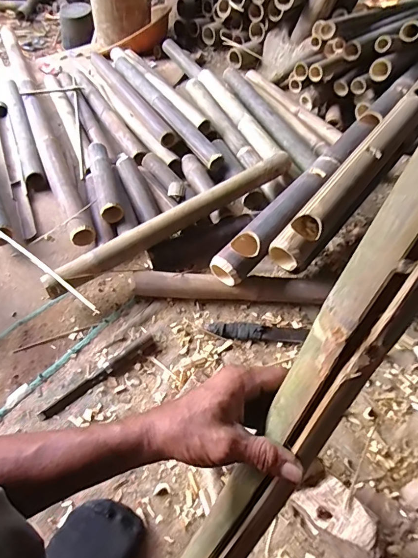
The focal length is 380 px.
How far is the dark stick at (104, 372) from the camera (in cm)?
71.7
